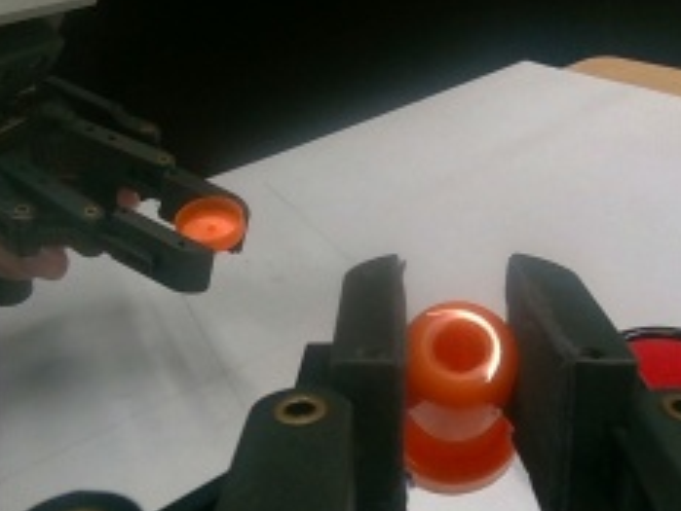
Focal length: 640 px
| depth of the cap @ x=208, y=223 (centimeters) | 26 |
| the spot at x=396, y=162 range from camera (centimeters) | 48 |
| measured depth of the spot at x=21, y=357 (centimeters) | 37 |
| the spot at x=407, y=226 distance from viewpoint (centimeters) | 39 |
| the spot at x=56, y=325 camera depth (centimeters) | 39 |
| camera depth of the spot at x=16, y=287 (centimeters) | 30 |
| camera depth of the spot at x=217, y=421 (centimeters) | 29 |
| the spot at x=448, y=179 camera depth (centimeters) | 44 |
